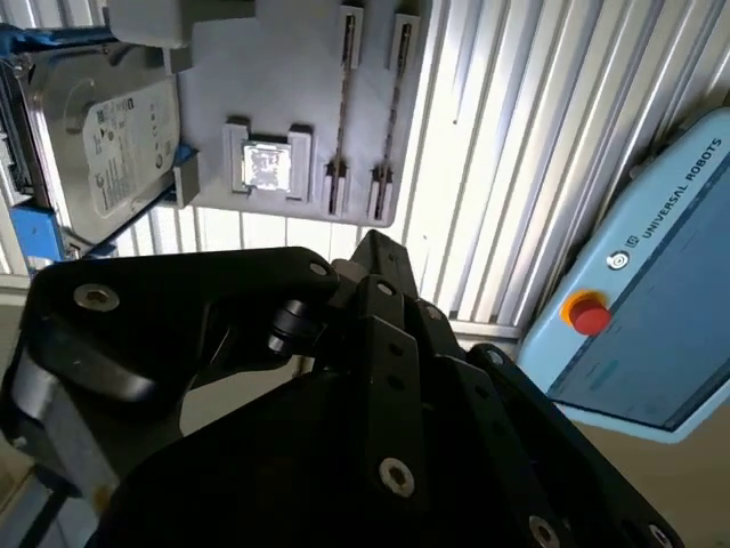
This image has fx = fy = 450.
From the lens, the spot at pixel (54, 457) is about 0.074 meters away.
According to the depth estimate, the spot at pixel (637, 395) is 0.441 meters from the camera.
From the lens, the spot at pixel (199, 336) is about 0.078 meters away.
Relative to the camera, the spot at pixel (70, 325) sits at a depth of 0.067 meters.
